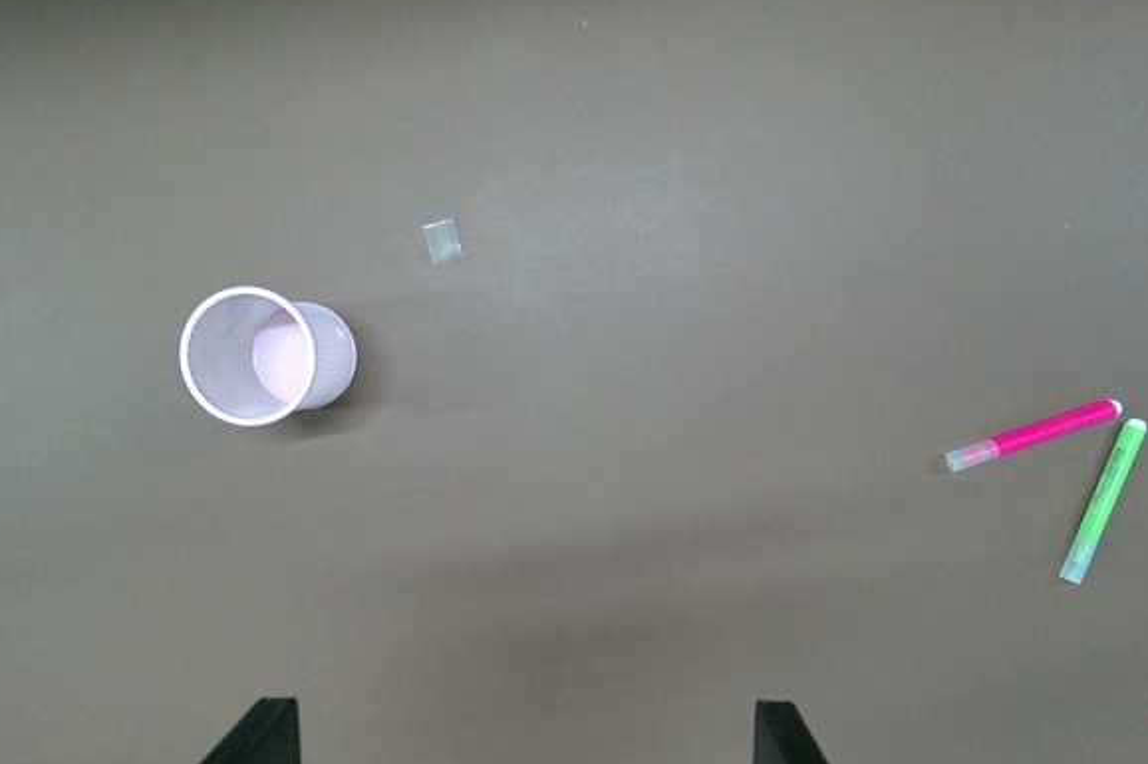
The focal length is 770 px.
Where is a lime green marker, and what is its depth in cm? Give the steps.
Position in the image: (1131, 439)
Endpoints: (1069, 581), (1138, 418)
Span in pixels = sqrt((1138 - 1069)**2 + (581 - 418)**2) = 177 px
Real span ~ 13.3 cm
Depth = focal length * real span / span in pixels = 770 * 13.3 / 177 = 57.9 cm
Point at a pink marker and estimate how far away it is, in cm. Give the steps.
Position in the image: (1103, 409)
Endpoints: (948, 462), (1122, 404)
Span in pixels = sqrt((1122 - 948)**2 + (462 - 404)**2) = 183 px
Real span ~ 13.5 cm
Depth = focal length * real span / span in pixels = 770 * 13.5 / 183 = 56.8 cm
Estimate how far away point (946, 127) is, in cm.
56.3
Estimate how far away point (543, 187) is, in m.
0.576
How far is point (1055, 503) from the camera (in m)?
0.586
